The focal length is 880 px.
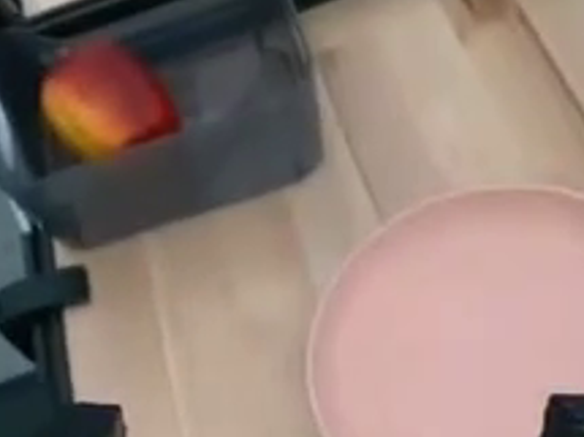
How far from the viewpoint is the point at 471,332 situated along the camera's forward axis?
0.469 meters

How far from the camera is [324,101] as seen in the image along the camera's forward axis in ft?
1.914

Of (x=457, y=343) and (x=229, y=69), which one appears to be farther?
(x=229, y=69)

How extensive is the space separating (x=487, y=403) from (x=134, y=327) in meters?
0.206

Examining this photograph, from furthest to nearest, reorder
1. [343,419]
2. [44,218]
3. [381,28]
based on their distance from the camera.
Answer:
1. [381,28]
2. [44,218]
3. [343,419]

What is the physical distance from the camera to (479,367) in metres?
0.457

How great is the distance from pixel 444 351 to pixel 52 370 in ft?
0.739

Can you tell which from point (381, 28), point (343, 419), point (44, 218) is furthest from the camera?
point (381, 28)

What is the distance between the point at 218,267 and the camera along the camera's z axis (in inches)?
20.71

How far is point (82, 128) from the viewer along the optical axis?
0.523m

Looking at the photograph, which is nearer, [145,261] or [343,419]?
[343,419]

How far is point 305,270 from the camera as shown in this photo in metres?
0.512

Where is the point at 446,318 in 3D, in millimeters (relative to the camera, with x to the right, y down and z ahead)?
(83, 54, 476)

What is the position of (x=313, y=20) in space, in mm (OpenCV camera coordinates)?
(14, -138, 627)

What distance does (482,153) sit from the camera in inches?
21.00

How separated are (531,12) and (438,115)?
0.100m

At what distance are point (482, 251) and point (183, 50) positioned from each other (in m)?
0.246

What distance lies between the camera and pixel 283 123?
1.674 ft

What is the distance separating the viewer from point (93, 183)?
0.507 meters

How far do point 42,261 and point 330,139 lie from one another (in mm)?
198

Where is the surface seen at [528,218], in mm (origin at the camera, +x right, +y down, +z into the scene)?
(128, 1, 487)

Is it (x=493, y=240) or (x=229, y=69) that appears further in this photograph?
(x=229, y=69)

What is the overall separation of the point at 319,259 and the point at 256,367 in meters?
0.075
